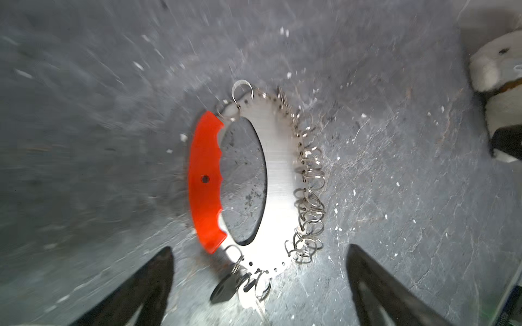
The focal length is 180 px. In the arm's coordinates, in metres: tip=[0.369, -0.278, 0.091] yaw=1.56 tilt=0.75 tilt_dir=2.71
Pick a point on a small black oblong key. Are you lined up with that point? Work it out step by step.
Small black oblong key: at (224, 288)
Spot straight below the gripper: (230, 232)
Gap right in the picture: about -0.004 m
Gap up in the picture: about -0.042 m
Picture right, in the arm's axes = (cos(yaw), sin(yaw)) = (cos(1.56), sin(1.56)) = (0.011, 1.000)
Picture up, in the arm's axes = (-sin(yaw), cos(yaw)) = (-1.000, 0.011)
Move = gap right * picture right + gap up * picture up = -0.004 * (0.011, 1.000) + (-0.042) * (-1.000, 0.011) = (0.042, -0.004) m
Target = tip + move = (0.369, -0.278) + (0.042, -0.004) = (0.411, -0.282) m
Length of the move = sqrt(0.042^2 + (-0.004)^2) = 0.042 m
Lined up (within 0.02 m)? 0.042 >= 0.02, so no
